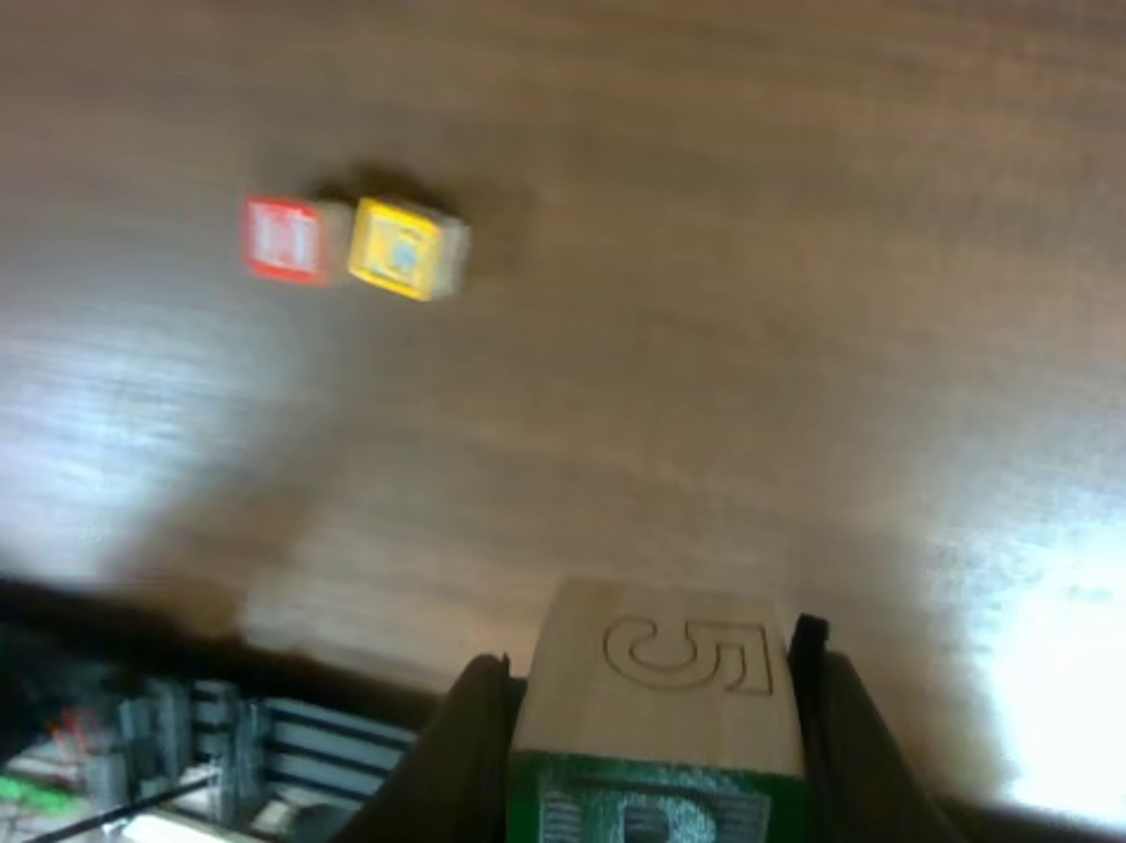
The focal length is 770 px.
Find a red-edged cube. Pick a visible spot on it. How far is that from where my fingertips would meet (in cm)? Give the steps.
Where the fingertips would meet: at (615, 702), depth ≈ 9.5 cm
Red-edged cube: at (281, 222), depth ≈ 29.5 cm
Ahead = object depth - fingertip depth = 29.5 - 9.5 = 20.0 cm
Right of the fingertips ≈ -13.0 cm
Down from the fingertips ≈ -11.2 cm
Straight-line distance = sqrt(ahead^2 + right^2 + down^2) = sqrt(20.0^2 + (-13.0)^2 + (-11.2)^2) = 26.4 cm
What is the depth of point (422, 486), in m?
0.350
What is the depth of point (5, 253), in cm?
35.5
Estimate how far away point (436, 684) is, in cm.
38.0
